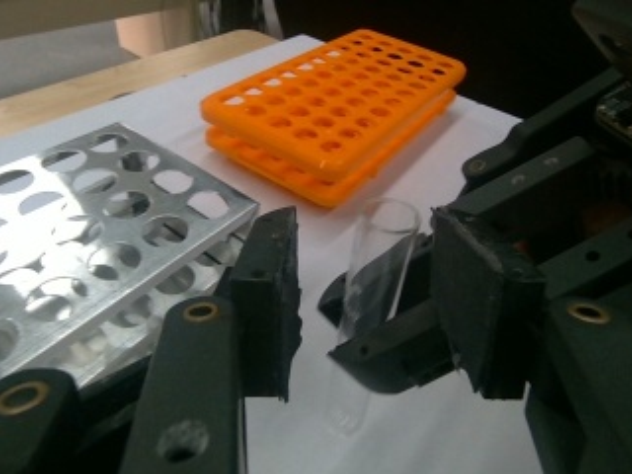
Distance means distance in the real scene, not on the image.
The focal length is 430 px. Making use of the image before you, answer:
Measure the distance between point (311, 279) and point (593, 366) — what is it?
209mm

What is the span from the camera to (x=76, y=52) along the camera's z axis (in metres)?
2.00

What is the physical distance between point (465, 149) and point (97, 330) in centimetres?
33.7

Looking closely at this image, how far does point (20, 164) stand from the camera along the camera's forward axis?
0.645ft

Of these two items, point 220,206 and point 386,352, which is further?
point 220,206

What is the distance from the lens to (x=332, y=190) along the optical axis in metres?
0.29

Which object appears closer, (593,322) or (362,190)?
(593,322)

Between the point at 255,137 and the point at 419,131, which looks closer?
the point at 255,137

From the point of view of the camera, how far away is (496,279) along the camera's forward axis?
7.2 centimetres

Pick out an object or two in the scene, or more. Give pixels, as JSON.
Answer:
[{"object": "clear glass test tube", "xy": [380, 259]}]

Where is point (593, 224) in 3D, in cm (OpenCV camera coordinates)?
(9.0, -0.4, 13.7)

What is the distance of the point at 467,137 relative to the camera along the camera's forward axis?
0.41 m

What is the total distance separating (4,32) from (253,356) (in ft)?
5.21

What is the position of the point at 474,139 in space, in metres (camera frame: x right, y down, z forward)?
(0.152, -0.094, 0.408)

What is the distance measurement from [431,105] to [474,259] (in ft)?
1.06

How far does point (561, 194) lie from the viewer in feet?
0.44

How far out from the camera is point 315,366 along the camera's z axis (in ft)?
0.72

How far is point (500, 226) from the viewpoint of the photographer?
13.7cm
